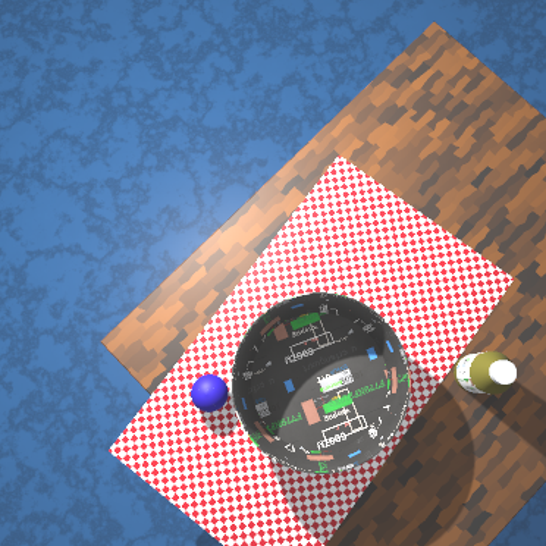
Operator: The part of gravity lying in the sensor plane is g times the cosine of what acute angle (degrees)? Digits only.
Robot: 79
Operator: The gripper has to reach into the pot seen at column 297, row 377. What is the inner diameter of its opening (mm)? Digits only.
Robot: 230
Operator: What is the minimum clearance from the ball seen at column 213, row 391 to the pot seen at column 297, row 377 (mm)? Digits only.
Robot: 22
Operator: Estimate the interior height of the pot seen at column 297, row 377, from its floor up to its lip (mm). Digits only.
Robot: 103
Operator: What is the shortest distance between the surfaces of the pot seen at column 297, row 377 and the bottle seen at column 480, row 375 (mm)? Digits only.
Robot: 84
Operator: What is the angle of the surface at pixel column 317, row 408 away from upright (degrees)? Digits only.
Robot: 90
